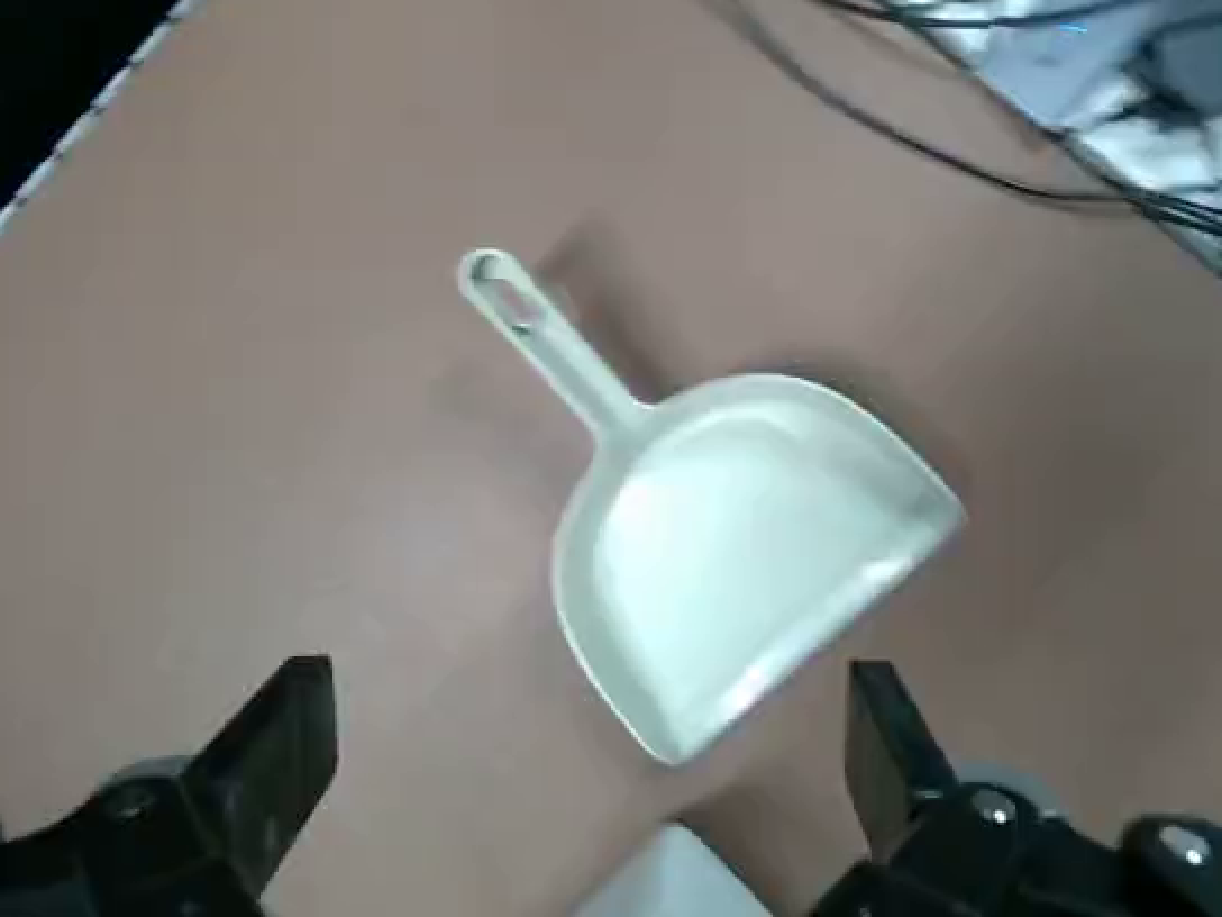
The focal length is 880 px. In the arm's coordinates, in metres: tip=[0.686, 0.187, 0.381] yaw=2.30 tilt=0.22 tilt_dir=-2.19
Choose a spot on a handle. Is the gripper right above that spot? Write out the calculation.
Handle: at (495, 282)
Where the gripper would land: (670, 524)
Offset right in the picture ≈ -0.101 m
Offset up in the picture ≈ 0.145 m
Picture right, in the arm's axes = (cos(yaw), sin(yaw)) = (cos(2.30), sin(2.30)) = (-0.666, 0.746)
Picture up, in the arm's axes = (-sin(yaw), cos(yaw)) = (-0.746, -0.666)
Move = offset right × picture right + offset up × picture up = -0.101 × (-0.666, 0.746) + 0.145 × (-0.746, -0.666) = (-0.041, -0.172) m
New position = tip + move = (0.686, 0.187) + (-0.041, -0.172) = (0.645, 0.015) m
Distance to move = √((-0.041)² + (-0.172)²) = 0.177 m
Lined up (within 0.02 m)? 0.177 ≥ 0.02, so no
